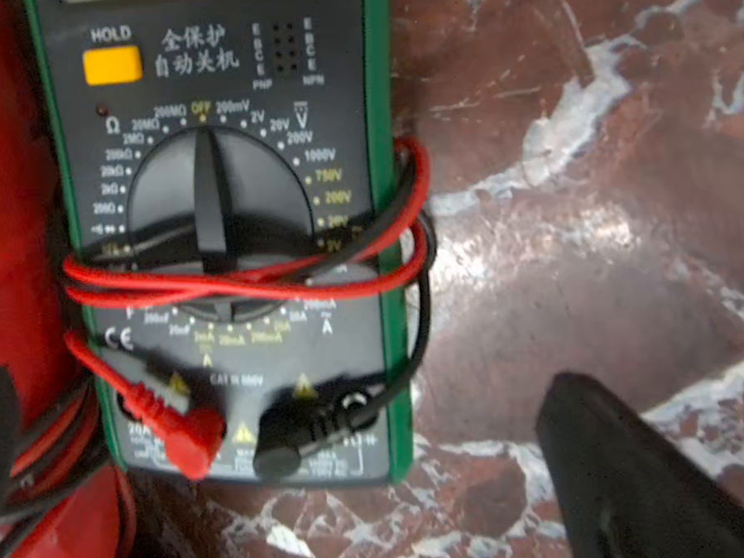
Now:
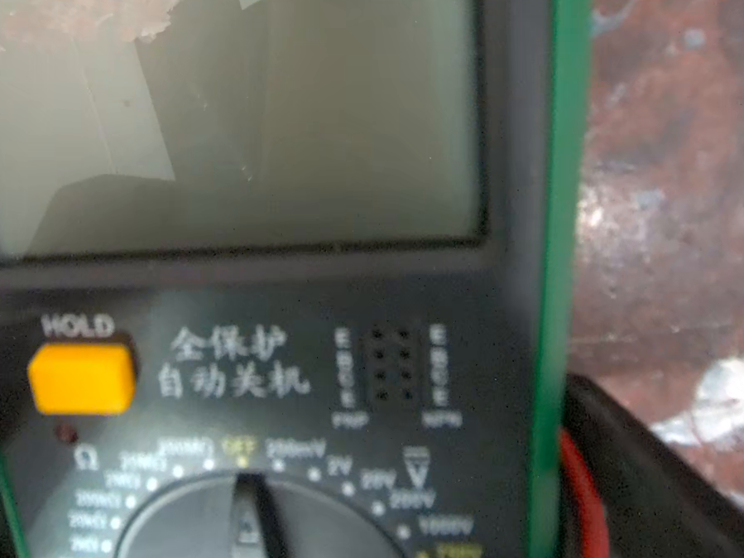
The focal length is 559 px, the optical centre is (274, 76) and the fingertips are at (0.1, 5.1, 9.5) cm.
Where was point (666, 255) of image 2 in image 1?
[490, 40]
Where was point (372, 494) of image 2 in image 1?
[277, 135]
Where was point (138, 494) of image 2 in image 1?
[142, 148]
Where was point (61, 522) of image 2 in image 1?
[96, 174]
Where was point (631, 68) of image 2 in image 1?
out of view
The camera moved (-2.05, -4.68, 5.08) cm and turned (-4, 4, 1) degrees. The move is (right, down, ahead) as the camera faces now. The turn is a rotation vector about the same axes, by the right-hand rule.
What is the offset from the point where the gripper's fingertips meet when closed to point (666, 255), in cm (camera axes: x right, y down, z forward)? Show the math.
Match in image 1: (490, 40)
Lens distortion: small
With the camera's turn undone = (490, 40) rotated by (4, -4, -1) degrees = (447, -1)
Shift in y = -1 − 255 = -256 px
Pixels from centre = -1 − 76 = -77 px
Depth = (focal length × move down − pixels from centre × move ahead) / shift = (559 × (-4.68) − (-77) × 5.08) / (-256) = (-2616.12 − (-391.16)) / (-256) = -2224.96 / (-256) = 8.7 cm
Right of the camera ≈ 6.1 cm
Down from the camera ≈ 2.6 cm
Offset = (right, down, depth) − fingertips = (6.1, 2.6, 8.7) − (0.1, 5.1, 9.5) = (6.0, -2.5, -0.8) cm
Would the fingertips close on that exact spot? no
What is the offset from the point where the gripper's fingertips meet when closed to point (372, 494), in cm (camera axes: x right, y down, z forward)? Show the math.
Match in image 1: (277, 135)
Lens distortion: small
With the camera's turn undone = (277, 135) rotated by (4, -4, -1) degrees = (239, 96)
Shift in y = 96 − 494 = -398 px
Pixels from centre = 96 − 76 = 20 px
Depth = (focal length × move down − pixels from centre × move ahead) / shift = (559 × (-4.68) − 20 × 5.08) / (-398) = (-2616.12 − 101.6) / (-398) = -2717.72 / (-398) = 6.8 cm
Right of the camera ≈ 1.2 cm
Down from the camera ≈ 4.8 cm
Offset = (right, down, depth) − fingertips = (1.2, 4.8, 6.8) − (0.1, 5.1, 9.5) = (1.1, -0.3, -2.7) cm
Would the fingertips close on that exact spot? maybe
